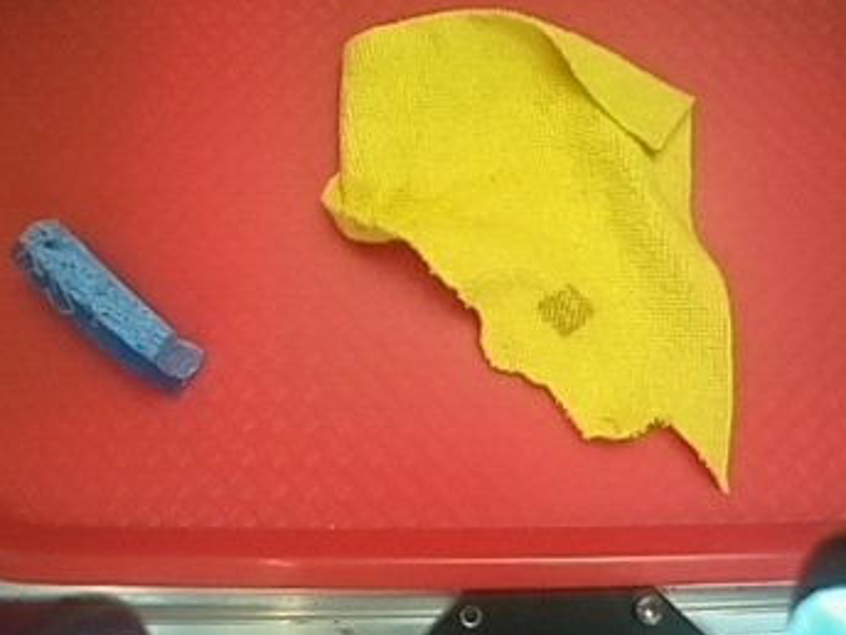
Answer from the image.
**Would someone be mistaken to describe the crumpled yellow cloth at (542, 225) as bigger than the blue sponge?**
no

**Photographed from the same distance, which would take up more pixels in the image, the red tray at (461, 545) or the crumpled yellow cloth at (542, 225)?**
the red tray

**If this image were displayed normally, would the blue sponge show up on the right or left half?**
left

